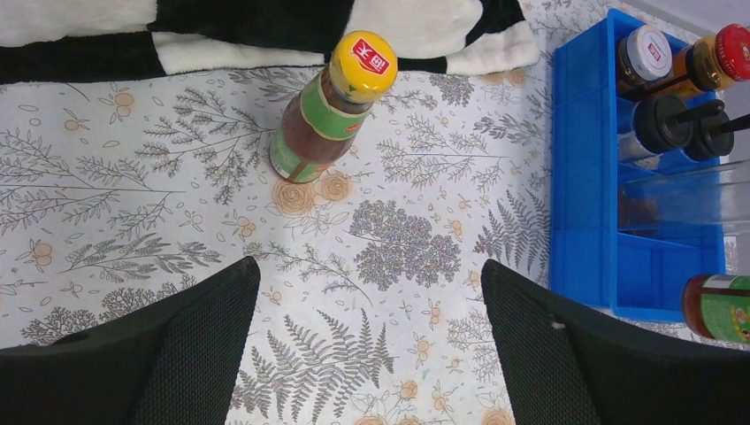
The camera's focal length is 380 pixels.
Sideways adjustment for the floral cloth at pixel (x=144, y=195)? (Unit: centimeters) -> left 18.7 cm
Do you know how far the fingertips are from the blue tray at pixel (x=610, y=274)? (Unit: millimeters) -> 334 mm
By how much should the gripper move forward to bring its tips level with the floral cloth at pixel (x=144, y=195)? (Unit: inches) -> 5.1 in
